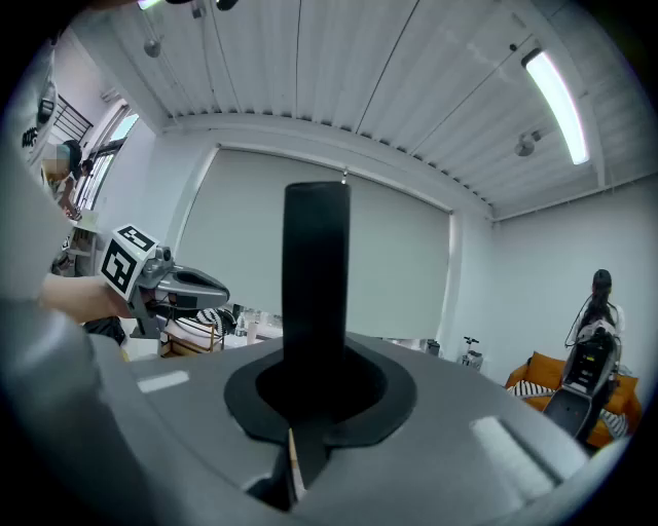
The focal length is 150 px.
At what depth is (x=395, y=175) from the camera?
1.709m

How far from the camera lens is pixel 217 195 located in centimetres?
151.3

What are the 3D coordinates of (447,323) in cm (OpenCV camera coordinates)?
(159.7, 88.2, 168.7)

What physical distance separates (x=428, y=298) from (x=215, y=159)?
3311 millimetres

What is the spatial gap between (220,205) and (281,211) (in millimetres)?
726

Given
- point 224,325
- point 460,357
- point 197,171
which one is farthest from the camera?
point 460,357

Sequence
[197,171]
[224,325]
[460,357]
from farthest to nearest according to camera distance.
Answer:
[460,357] → [197,171] → [224,325]

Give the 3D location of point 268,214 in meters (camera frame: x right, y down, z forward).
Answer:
(-0.645, -0.469, 1.586)

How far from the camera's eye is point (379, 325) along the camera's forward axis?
1665 mm

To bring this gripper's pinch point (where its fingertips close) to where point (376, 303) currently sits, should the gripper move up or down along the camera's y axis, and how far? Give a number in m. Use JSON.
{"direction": "down", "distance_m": 0.473}

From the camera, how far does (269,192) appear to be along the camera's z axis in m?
1.607

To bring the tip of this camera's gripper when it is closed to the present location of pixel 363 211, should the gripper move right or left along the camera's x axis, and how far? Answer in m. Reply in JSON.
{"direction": "right", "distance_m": 0.417}

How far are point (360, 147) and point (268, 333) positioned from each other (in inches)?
93.29

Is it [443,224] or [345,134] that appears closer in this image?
[345,134]

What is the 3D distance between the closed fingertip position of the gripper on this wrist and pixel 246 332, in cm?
160.9

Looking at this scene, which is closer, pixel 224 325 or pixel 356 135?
pixel 224 325

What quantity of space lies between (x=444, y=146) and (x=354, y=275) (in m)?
1.837

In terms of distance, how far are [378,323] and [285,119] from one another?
2607mm

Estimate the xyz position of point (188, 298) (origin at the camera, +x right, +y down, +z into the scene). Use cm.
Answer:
(-18.6, 5.5, 16.1)

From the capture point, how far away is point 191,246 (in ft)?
4.659

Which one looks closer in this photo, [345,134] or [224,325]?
[224,325]

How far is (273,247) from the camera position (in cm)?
156.5

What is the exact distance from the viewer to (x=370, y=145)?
1534 millimetres

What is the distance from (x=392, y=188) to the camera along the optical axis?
73.03 inches

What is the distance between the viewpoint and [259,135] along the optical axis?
4.875 feet

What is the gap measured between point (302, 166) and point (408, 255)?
1.683m

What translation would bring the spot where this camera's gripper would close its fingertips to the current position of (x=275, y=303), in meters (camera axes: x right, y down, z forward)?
(-0.543, 0.423, 1.407)
